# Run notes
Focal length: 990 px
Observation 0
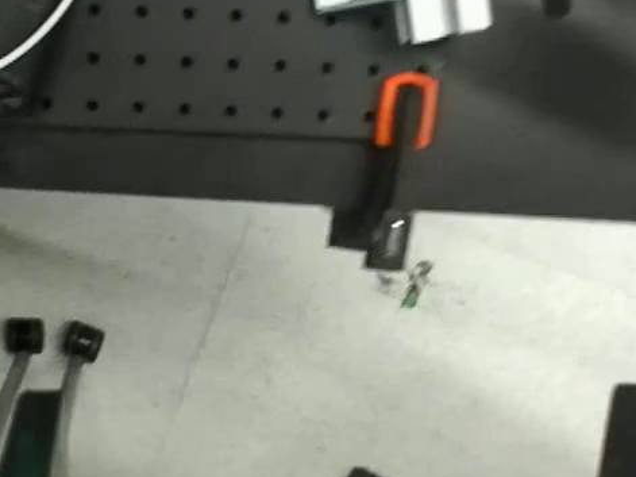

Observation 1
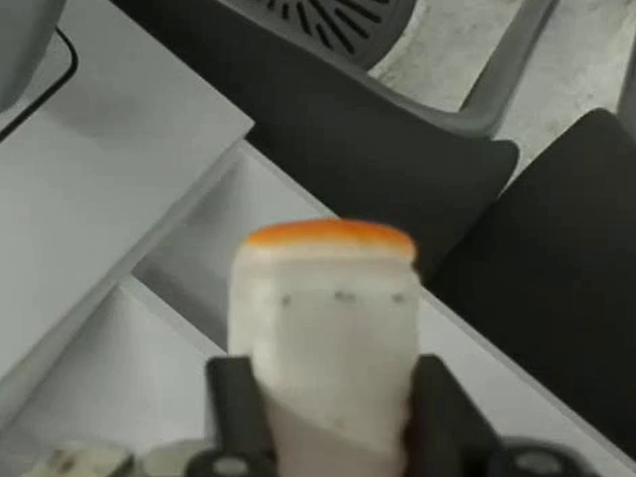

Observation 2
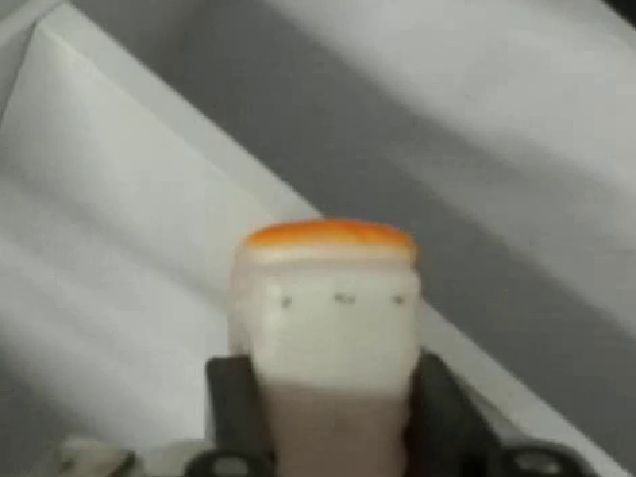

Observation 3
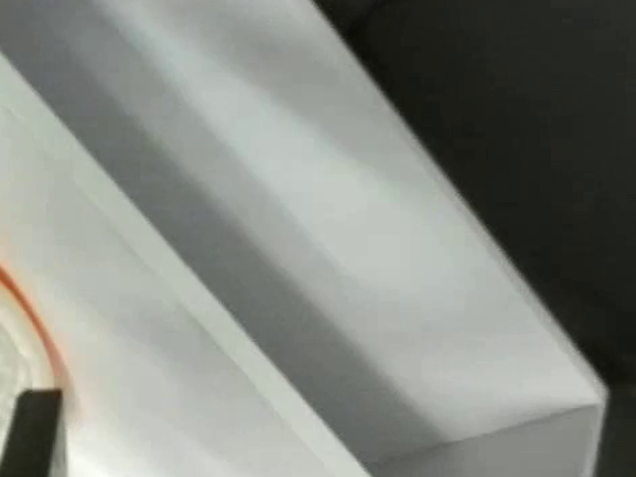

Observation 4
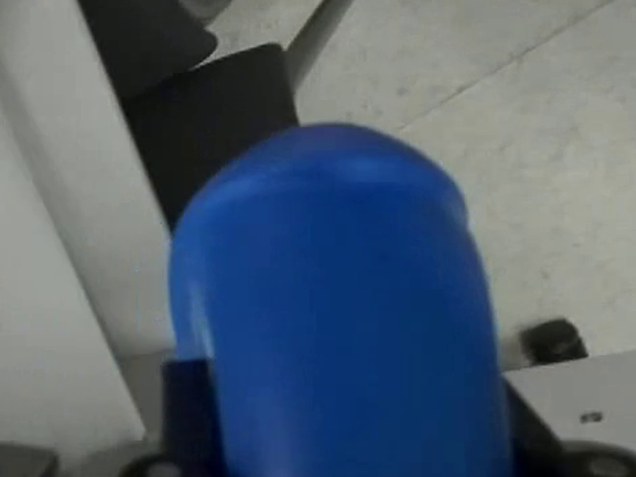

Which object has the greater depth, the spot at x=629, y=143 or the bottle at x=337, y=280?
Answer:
the spot at x=629, y=143
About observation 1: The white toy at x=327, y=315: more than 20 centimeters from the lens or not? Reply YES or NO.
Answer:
NO
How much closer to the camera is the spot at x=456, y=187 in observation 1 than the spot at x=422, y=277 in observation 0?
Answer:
90 centimeters
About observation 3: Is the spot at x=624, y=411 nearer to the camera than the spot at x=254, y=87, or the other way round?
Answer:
the spot at x=624, y=411
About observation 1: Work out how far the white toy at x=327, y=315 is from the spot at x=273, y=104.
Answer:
28 centimeters
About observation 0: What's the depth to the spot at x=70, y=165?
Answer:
55 centimeters
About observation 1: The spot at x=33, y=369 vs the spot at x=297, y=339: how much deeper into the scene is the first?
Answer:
12 centimeters
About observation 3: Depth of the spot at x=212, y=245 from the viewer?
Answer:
35 centimeters
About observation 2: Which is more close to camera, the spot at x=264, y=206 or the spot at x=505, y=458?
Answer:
the spot at x=505, y=458
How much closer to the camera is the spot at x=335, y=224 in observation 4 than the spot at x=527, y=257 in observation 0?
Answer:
123 centimeters
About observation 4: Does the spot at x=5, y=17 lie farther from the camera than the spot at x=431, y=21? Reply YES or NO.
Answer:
NO
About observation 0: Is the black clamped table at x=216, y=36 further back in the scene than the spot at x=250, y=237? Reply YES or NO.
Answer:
NO
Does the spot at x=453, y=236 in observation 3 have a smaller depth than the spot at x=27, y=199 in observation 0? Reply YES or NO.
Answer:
YES
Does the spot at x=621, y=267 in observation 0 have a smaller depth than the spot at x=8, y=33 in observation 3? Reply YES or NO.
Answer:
NO
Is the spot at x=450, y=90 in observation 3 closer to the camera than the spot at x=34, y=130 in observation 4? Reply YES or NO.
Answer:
YES
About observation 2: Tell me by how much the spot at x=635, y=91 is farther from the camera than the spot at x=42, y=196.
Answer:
5 centimeters
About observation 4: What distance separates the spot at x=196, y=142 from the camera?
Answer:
60 centimeters
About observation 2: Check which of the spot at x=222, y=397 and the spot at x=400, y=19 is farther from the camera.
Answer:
the spot at x=400, y=19
